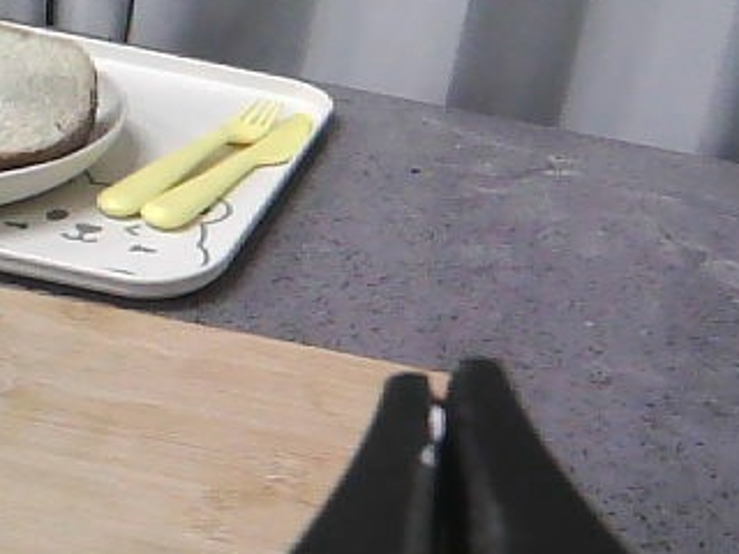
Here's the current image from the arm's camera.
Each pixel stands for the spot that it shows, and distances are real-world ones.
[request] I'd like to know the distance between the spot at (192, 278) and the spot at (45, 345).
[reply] Approximately 0.076 m
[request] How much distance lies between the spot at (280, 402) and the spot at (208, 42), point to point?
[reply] Approximately 0.438 m
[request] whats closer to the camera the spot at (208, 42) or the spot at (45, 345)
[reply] The spot at (45, 345)
